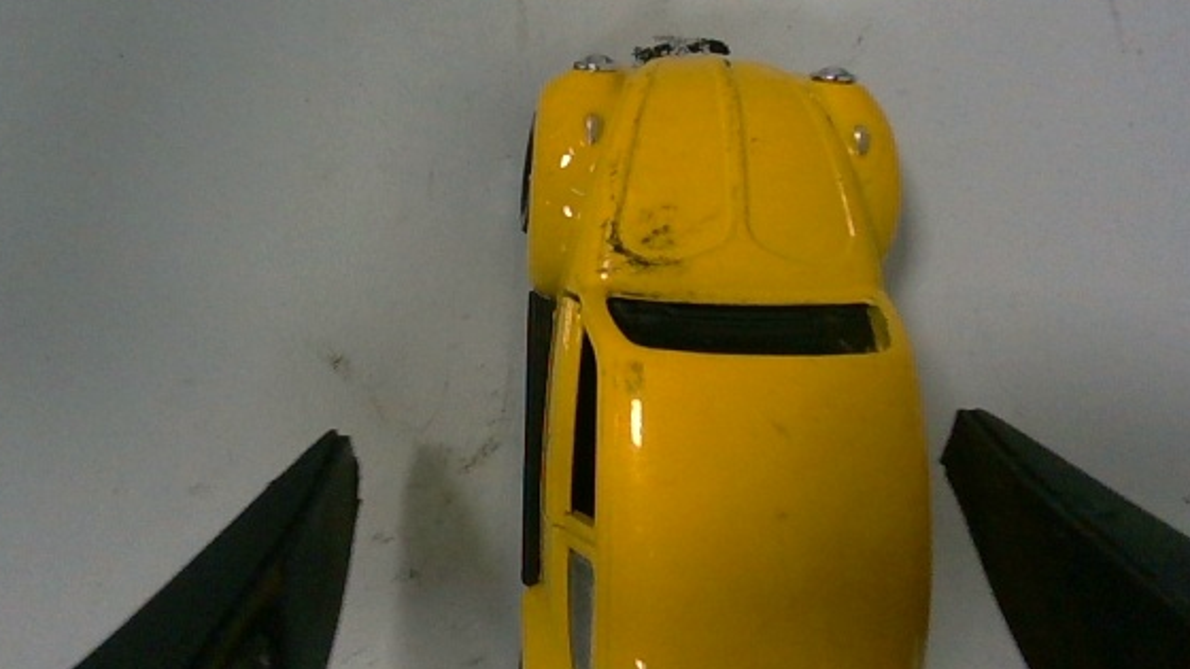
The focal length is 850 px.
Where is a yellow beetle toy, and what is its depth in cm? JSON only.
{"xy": [727, 434], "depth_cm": 8.6}
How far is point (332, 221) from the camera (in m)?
0.127
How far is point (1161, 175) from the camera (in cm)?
14.1
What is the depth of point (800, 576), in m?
0.084
